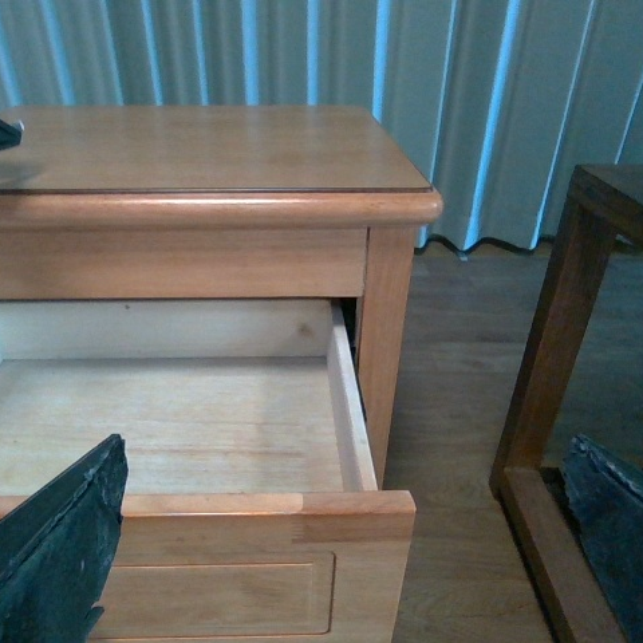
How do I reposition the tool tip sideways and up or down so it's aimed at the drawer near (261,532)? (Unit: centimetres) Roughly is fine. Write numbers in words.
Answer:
two centimetres to the left / fifteen centimetres down
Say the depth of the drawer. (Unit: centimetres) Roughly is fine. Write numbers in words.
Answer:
twenty-six centimetres
